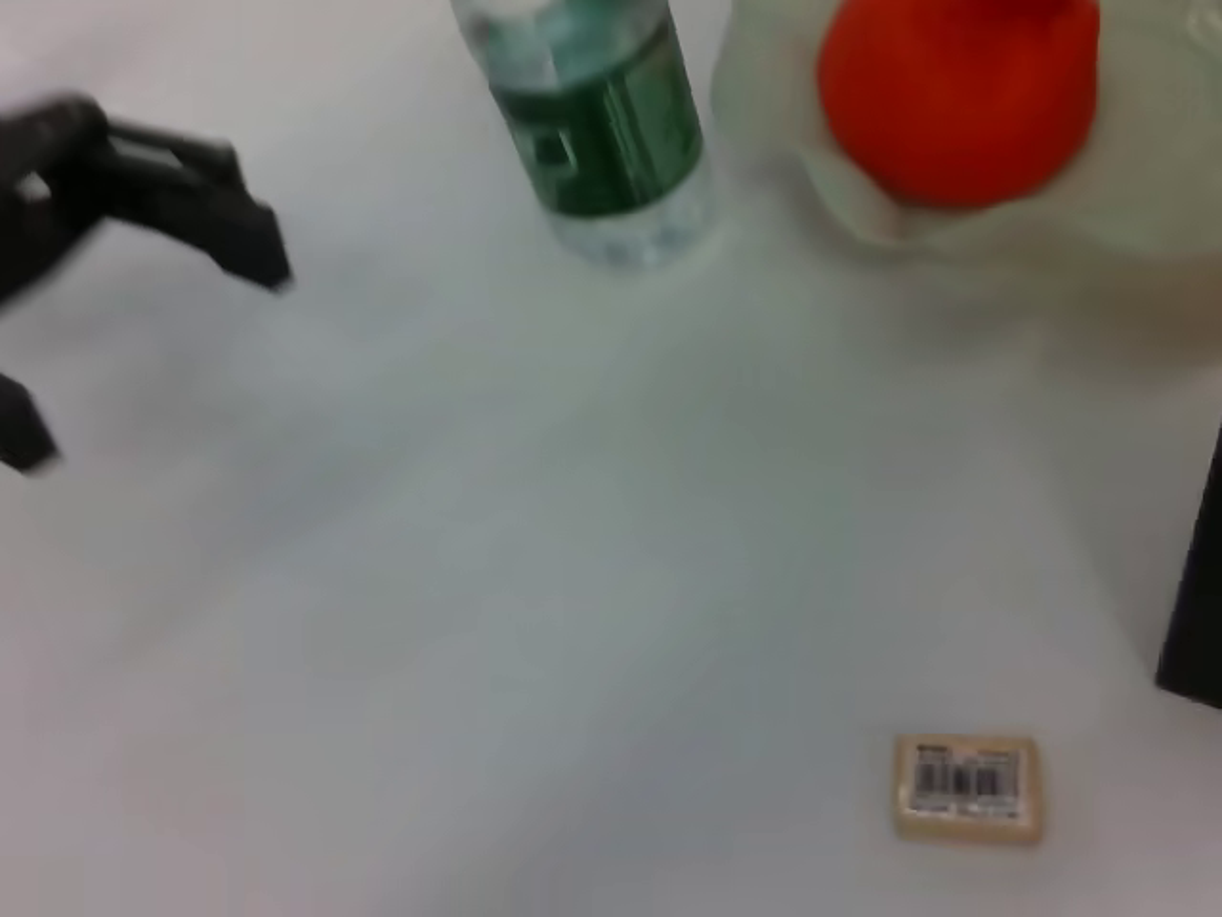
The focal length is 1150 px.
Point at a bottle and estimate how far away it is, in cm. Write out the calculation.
Location: (587, 77)
Edge pixels: (515, 143), (690, 96)
Apparent span = √((690 − 515)² + (143 − 96)²) = 181 px
Physical span ≈ 5.6 cm
Distance from the camera = focal length × physical span ÷ apparent span = 1150 × 5.6 ÷ 181 = 35.6 cm
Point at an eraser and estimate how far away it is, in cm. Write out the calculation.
Location: (965, 788)
Edge pixels: (894, 787), (1042, 792)
Apparent span = √((1042 − 894)² + (792 − 787)²) = 148 px
Physical span ≈ 3.3 cm
Distance from the camera = focal length × physical span ÷ apparent span = 1150 × 3.3 ÷ 148 = 25.6 cm
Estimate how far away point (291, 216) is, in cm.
46.6
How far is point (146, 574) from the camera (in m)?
0.378
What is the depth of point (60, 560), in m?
0.392
